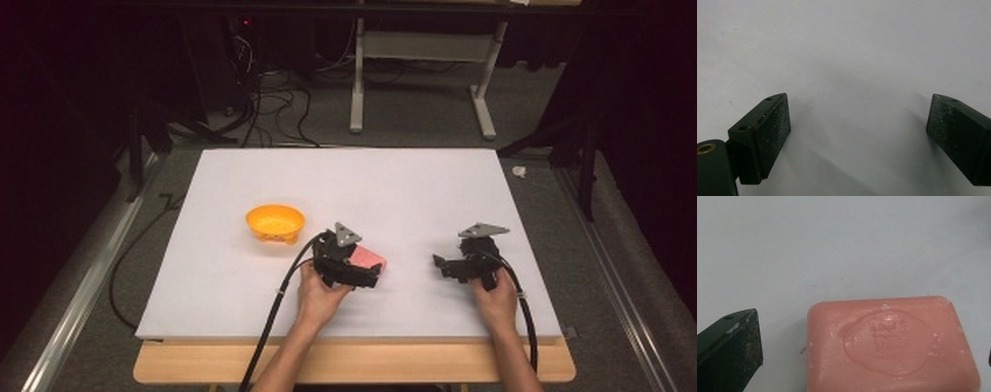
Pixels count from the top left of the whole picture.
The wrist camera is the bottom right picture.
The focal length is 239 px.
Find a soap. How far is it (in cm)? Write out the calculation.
Position in the image: (891, 355)
Opposite edges: (807, 361), (970, 347)
Size in pixels = √((970 − 807)² + (361 − 347)²) = 164 px
Physical size ≈ 7.4 cm
Distance from the camera = focal length × physical size / size in pixels = 239 × 7.4 / 164 = 10.8 cm
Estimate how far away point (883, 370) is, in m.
0.100
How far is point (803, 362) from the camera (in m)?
0.128
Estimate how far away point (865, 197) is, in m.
0.207
